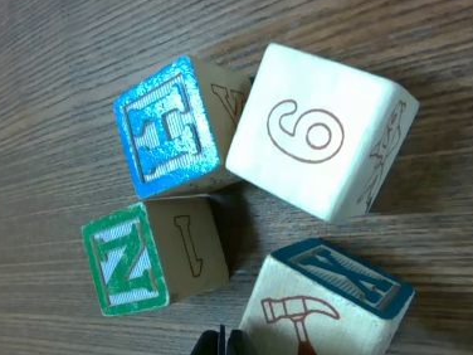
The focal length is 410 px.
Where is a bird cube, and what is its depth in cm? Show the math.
Position in the image: (328, 113)
Opposite edges: (295, 204), (346, 66)
Span in the image = √((346 − 295)² + (204 − 66)²) = 147 px
True span ≈ 2.9 cm
Distance = focal length × true span ÷ span in the image = 410 × 2.9 ÷ 147 = 8.1 cm
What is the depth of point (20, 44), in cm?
19.3
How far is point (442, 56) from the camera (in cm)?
9.6
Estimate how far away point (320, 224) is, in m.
0.116
